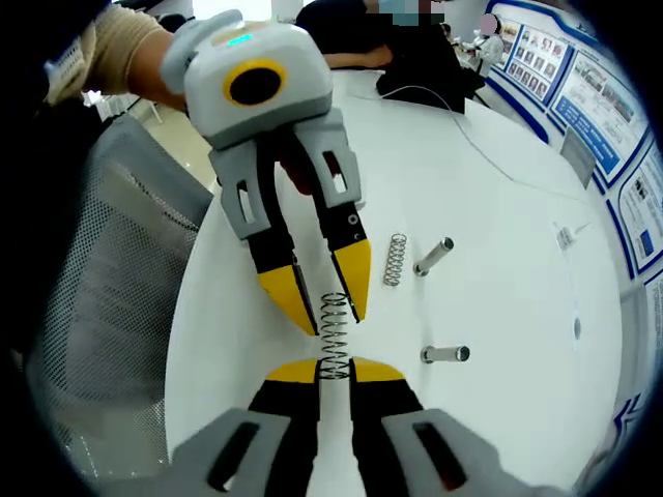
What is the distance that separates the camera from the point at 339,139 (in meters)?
0.11

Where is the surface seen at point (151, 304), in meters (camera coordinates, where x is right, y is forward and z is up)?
(-0.207, 0.177, -0.056)

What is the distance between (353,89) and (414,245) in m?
0.40

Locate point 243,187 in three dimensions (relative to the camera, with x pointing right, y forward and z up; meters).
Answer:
(-0.055, 0.119, 0.041)

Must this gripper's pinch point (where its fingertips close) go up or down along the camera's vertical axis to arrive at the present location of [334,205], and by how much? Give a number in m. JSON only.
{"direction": "up", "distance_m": 0.089}

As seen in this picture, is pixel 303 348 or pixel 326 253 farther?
pixel 326 253

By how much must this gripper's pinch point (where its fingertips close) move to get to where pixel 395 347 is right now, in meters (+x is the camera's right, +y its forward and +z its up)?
(0.049, 0.052, -0.020)

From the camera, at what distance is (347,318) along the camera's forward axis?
0.19m

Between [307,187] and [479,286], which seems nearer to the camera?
[307,187]

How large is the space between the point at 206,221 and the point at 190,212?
0.104 ft

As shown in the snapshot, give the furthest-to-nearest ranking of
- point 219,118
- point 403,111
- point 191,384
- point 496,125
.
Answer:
point 496,125 > point 403,111 > point 191,384 > point 219,118

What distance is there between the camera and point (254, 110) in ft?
0.28

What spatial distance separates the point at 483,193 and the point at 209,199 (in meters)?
0.39

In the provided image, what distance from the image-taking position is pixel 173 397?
0.14 m

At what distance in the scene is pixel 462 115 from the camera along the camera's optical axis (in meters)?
0.39

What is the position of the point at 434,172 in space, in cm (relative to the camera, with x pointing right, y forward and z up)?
(14.2, 27.6, 12.0)

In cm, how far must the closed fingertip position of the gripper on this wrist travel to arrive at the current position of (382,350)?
6.6

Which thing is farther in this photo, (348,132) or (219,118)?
(348,132)

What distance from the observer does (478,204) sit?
258 mm

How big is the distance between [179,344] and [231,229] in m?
0.14

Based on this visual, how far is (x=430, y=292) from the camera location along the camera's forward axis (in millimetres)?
200

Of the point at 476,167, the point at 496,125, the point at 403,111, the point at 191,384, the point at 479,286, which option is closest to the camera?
the point at 191,384

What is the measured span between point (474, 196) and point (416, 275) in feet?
0.56

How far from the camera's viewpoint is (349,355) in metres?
0.17

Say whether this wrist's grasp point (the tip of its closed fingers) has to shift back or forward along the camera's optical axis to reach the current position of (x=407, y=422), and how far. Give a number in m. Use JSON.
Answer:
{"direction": "back", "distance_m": 0.077}

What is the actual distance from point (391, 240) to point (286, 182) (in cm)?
13.9

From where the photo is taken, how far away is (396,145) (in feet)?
0.97
